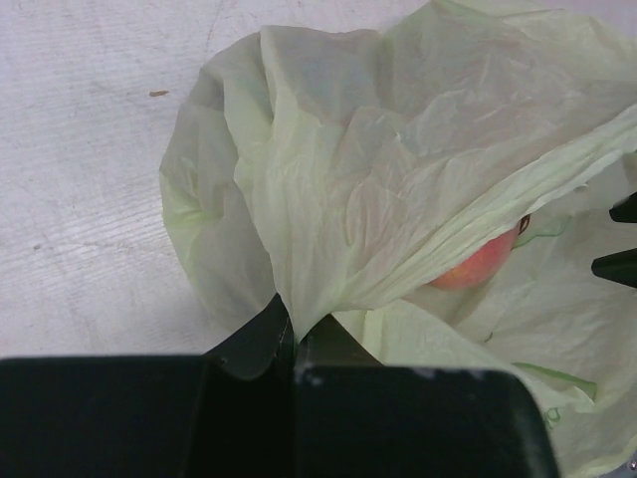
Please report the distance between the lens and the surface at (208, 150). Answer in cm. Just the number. 22.6
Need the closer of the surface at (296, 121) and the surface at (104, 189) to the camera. surface at (296, 121)
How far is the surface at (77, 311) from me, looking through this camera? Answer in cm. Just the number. 23.8
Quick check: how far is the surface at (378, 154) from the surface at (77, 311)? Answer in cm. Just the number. 20.4
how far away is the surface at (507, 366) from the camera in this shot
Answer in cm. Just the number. 23.8
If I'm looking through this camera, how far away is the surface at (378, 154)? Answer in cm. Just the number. 16.2
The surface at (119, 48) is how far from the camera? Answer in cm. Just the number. 25.5
